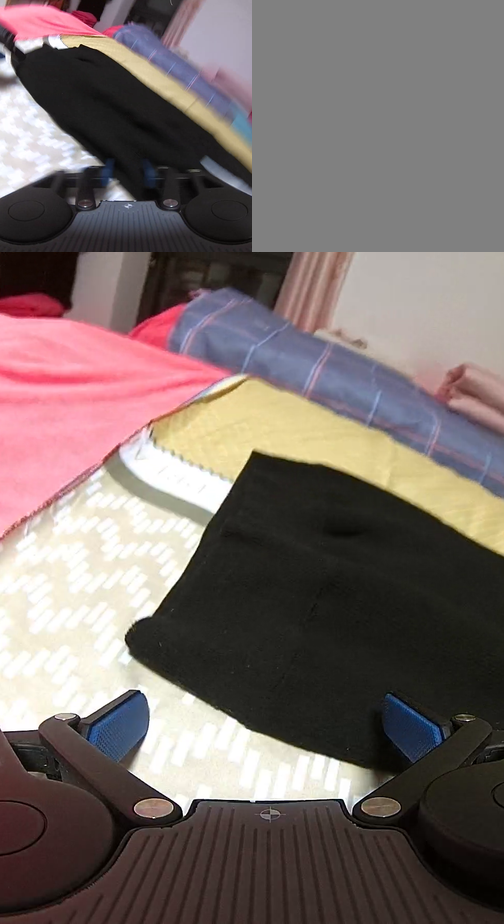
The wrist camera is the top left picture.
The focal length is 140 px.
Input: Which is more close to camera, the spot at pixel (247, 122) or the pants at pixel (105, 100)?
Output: The pants at pixel (105, 100) is nearer the lens.
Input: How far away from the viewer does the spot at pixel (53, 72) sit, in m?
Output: Its depth is about 0.233 m.
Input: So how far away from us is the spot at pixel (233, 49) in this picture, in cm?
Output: It's about 100.7 cm away.
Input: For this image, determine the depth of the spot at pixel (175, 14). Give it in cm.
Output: Around 119.1 cm.
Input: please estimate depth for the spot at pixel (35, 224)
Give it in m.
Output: About 0.037 m.
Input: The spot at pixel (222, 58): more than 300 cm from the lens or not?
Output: nope
